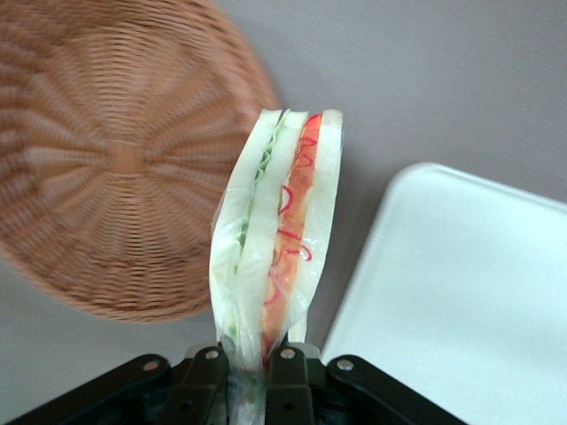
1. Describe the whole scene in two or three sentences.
A black gripper holds a wedge-shaped sandwich in clear wrapping above a plain grey surface. A round brown wicker basket is at the upper left, and a white tray with rounded corners is on the right.
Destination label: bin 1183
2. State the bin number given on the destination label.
Bin 1183
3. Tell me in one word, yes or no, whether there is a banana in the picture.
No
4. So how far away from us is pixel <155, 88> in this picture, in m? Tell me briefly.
Roughly 0.290 metres.
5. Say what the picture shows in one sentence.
The picture shows a black gripper holding a clear-wrapped sandwich between a woven basket and a white tray.
